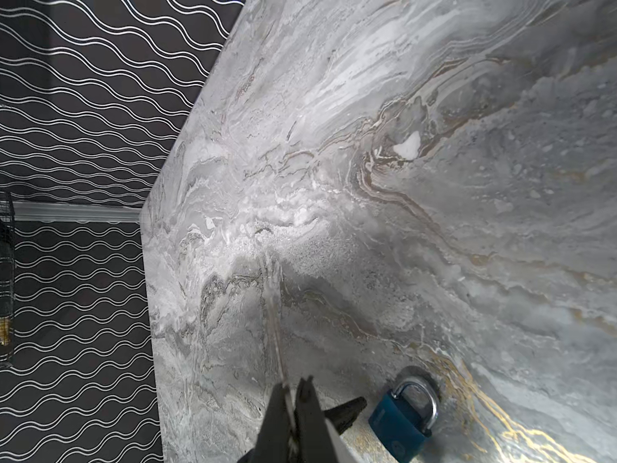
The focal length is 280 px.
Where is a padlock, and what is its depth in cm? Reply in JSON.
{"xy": [401, 428], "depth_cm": 20.6}
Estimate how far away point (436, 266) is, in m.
0.20
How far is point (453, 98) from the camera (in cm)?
18.9
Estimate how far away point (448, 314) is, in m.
0.19
